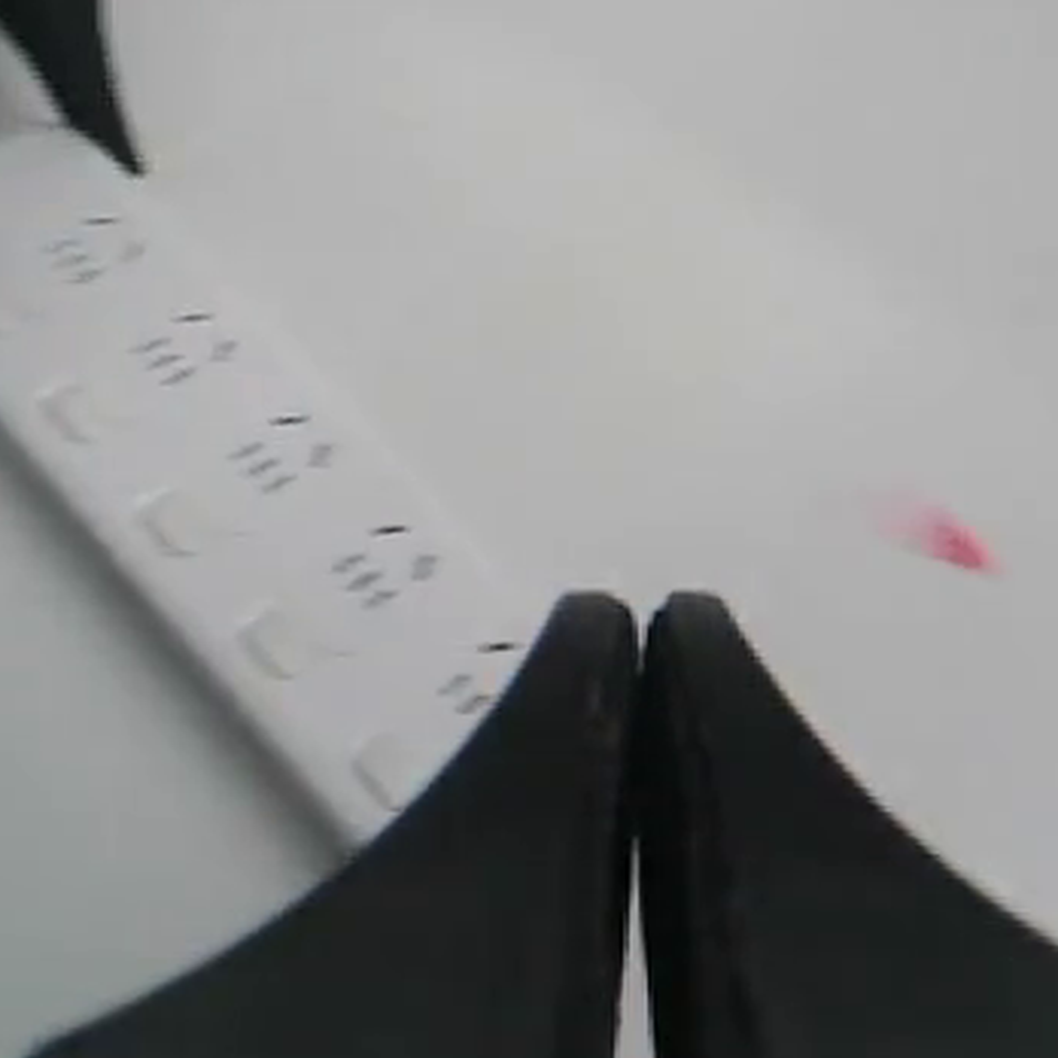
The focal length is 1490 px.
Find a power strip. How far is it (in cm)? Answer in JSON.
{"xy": [308, 576], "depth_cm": 37.8}
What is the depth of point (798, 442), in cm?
44.9
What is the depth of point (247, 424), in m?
0.401
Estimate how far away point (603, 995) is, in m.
0.065
